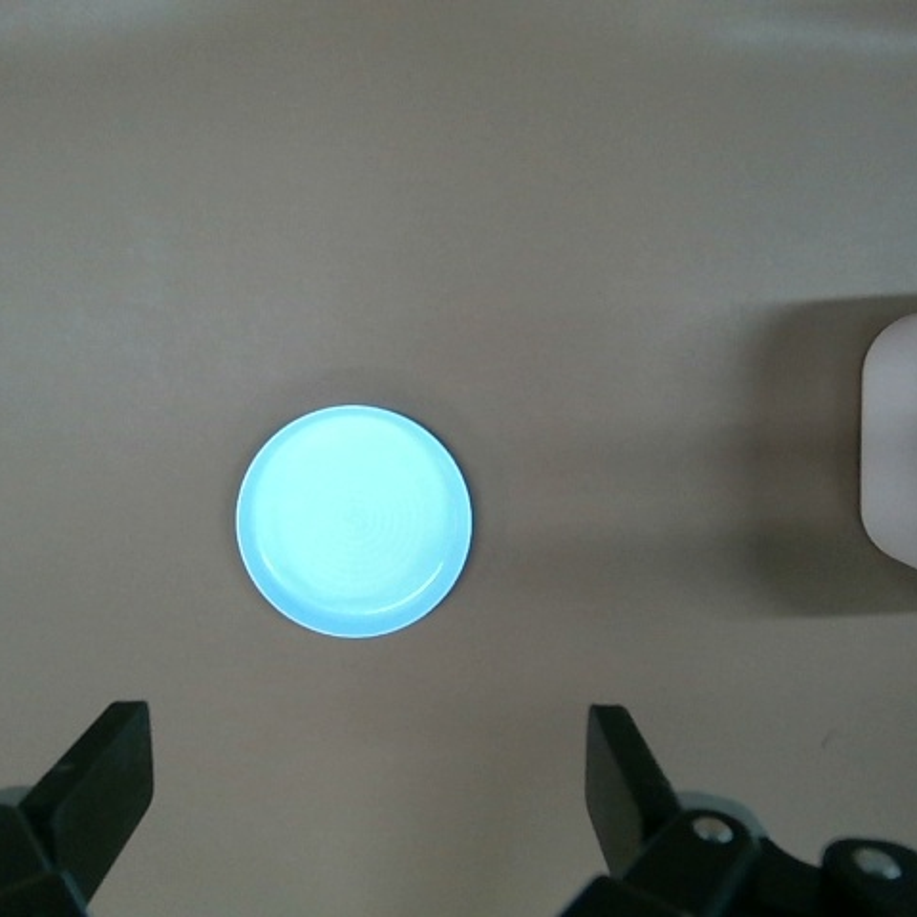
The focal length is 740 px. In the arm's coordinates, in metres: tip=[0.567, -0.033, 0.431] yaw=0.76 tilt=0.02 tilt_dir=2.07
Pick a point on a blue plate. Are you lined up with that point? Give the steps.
Blue plate: pixel (356, 507)
Going straight down, the gripper lands at: (401, 505)
Gap right in the image ≈ -0.036 m
Gap up in the image ≈ 0.000 m
Image right, in the arm's axes = (cos(yaw), sin(yaw)) = (cos(0.76), sin(0.76)) = (0.725, 0.689)
Image up, in the arm's axes = (-sin(yaw), cos(yaw)) = (-0.689, 0.725)
Move = gap right · image right + gap up · image up = -0.036 · (0.725, 0.689) + 0.000 · (-0.689, 0.725) = (-0.026, -0.025) m
Goal = tip + move = (0.567, -0.033) + (-0.026, -0.025) = (0.541, -0.058) m
Length of the move = √((-0.026)² + (-0.025)²) = 0.036 m
Lined up (within 0.02 m)? 0.036 ≥ 0.02, so no
